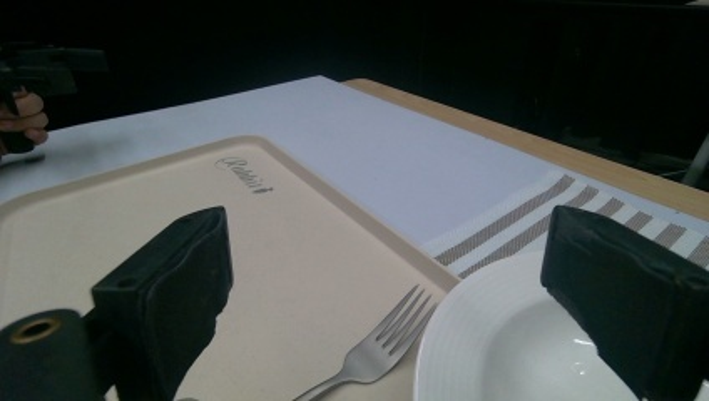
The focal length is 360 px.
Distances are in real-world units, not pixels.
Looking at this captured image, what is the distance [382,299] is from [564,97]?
55.97 inches

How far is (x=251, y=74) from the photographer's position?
2.457ft

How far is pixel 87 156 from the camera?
1.474 ft

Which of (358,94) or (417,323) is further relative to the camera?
(358,94)

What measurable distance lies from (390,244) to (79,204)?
304 mm

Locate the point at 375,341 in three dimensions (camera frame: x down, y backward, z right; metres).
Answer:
(0.082, -0.211, 0.013)

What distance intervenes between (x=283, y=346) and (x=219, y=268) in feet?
0.486

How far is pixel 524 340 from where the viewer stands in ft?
0.628

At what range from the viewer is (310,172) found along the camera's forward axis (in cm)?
36.5

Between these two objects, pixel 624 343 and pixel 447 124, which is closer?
pixel 624 343

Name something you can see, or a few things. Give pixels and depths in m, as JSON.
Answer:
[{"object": "fork", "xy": [377, 351], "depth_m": 0.206}]

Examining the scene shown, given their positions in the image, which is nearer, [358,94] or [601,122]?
[358,94]

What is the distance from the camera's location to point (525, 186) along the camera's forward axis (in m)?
0.355

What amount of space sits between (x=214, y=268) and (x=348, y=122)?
1.475ft

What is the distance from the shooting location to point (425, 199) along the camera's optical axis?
1.124ft

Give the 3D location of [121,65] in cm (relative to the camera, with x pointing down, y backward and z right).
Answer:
(-22.6, -60.7, -39.1)

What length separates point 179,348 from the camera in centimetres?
6.6

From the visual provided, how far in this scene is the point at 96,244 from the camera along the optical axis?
29.6cm
